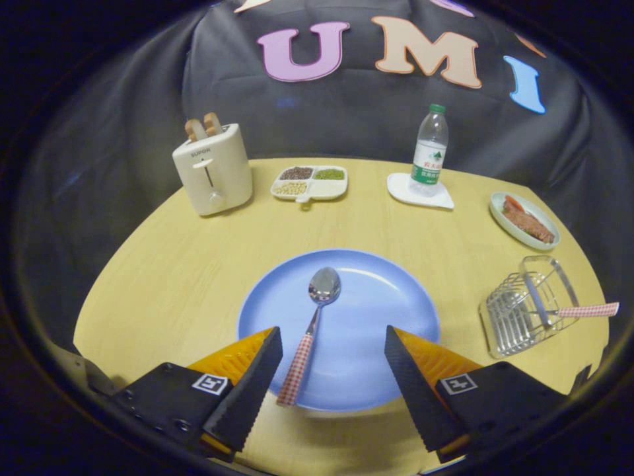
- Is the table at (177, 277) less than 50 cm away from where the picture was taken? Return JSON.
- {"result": true}
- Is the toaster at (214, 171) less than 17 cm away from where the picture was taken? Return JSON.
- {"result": false}
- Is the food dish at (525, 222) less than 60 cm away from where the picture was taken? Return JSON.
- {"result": true}
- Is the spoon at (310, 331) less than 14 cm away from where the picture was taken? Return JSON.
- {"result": false}
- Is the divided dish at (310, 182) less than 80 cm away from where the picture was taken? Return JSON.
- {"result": true}
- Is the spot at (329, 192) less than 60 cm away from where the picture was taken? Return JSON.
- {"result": true}
